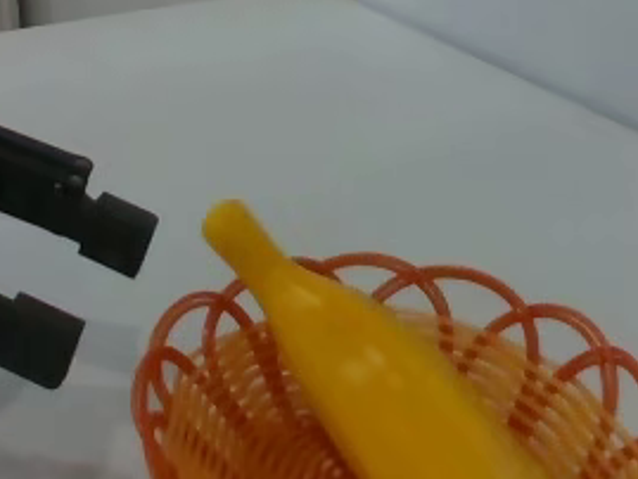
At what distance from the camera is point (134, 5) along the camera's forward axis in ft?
5.22

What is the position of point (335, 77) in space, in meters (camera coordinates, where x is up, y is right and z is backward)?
(0.079, 0.008, -0.703)

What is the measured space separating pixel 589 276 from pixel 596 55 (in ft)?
0.61

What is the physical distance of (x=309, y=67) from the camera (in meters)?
0.72

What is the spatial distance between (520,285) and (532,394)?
11.4 cm

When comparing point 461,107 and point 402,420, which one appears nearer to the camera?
point 402,420

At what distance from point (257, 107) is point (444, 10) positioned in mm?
152

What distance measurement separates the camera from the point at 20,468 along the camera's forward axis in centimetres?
40.0

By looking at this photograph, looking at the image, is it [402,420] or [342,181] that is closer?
[402,420]

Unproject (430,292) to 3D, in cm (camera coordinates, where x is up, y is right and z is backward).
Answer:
(-1.6, 3.2, -42.4)

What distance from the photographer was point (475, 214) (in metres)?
0.56

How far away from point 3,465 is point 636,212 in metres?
0.28

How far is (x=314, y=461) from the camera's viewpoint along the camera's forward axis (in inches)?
15.66

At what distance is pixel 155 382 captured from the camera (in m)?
0.37

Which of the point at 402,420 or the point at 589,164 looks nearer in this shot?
the point at 402,420

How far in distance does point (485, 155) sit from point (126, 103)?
0.560 feet

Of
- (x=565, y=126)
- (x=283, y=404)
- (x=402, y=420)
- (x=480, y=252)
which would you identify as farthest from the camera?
(x=565, y=126)

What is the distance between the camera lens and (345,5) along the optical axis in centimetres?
81.3

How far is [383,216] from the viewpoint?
557mm

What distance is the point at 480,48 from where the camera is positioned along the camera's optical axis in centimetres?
74.4

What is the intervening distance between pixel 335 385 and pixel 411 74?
368 mm

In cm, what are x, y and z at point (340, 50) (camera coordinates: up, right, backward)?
(9.7, 1.1, -74.2)

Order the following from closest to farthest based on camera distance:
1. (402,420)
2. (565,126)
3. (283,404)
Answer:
(402,420) < (283,404) < (565,126)
